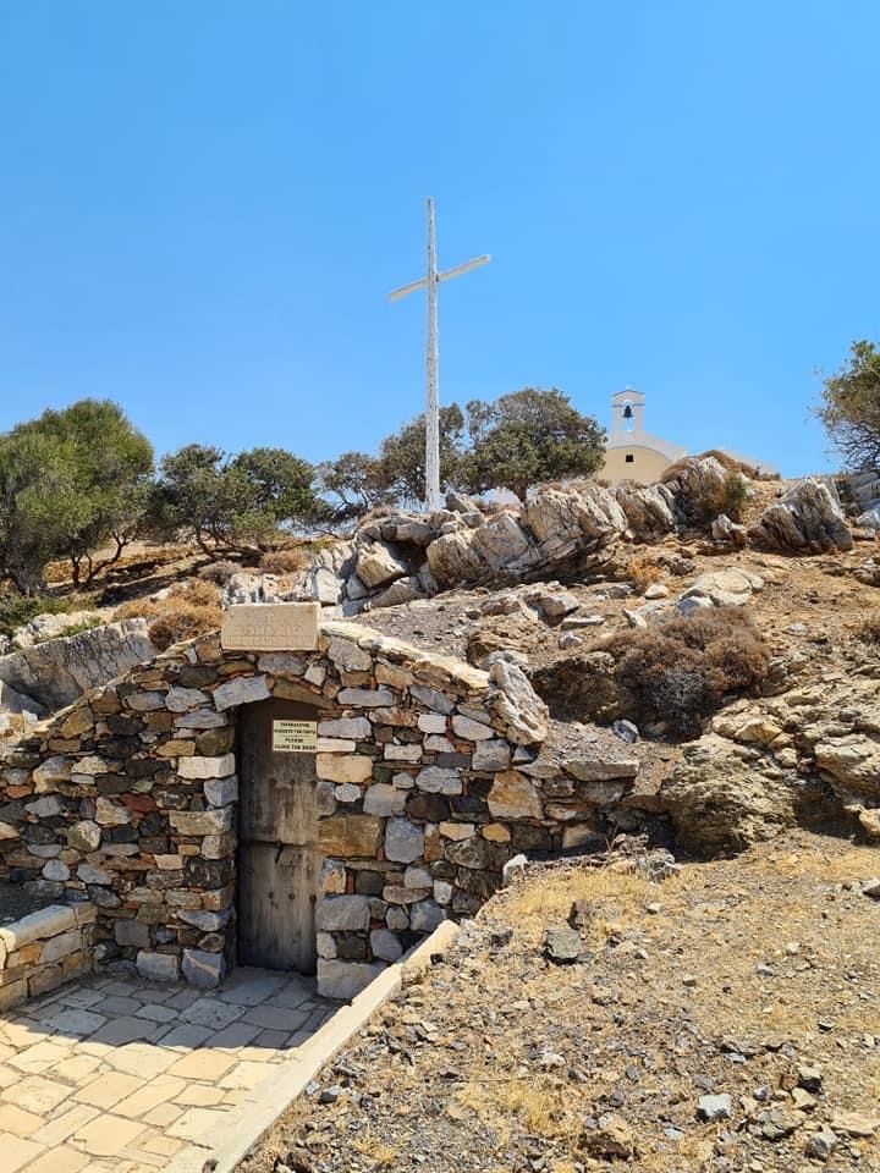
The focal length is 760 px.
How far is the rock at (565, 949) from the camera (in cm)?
500.0
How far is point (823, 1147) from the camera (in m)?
3.072
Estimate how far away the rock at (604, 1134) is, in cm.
327.9
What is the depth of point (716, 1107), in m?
3.367
